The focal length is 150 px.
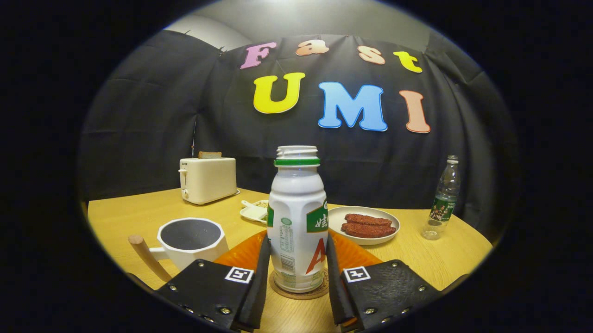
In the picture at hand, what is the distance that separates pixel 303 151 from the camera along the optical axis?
106 mm

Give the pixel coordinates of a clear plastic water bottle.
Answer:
[442,199]

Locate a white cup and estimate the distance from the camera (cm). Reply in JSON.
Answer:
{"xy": [192, 240], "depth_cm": 13.8}

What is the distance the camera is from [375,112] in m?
0.54

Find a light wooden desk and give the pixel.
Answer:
(139, 210)

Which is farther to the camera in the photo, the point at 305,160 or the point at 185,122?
the point at 185,122

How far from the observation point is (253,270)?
6.6 centimetres

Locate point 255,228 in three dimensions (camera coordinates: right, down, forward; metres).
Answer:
(-0.102, 0.153, 0.326)

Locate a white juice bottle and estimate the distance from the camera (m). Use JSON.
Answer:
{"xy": [298, 221], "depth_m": 0.101}

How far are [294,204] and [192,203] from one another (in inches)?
19.24

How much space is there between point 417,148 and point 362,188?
337 millimetres

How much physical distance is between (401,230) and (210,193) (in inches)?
23.00

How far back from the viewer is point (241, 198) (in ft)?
1.76

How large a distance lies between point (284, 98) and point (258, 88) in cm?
18.4

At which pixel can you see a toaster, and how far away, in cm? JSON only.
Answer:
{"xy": [207, 180], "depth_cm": 43.2}

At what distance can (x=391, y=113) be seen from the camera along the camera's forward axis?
1.711ft

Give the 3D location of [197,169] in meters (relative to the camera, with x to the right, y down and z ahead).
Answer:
(-0.316, -0.012, 0.399)

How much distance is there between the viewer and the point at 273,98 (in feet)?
2.15

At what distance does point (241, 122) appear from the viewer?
0.72 meters

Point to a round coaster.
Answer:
(320,291)

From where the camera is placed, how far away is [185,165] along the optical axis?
0.39m

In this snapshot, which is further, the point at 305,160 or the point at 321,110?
the point at 321,110

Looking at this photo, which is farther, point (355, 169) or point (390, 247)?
point (355, 169)
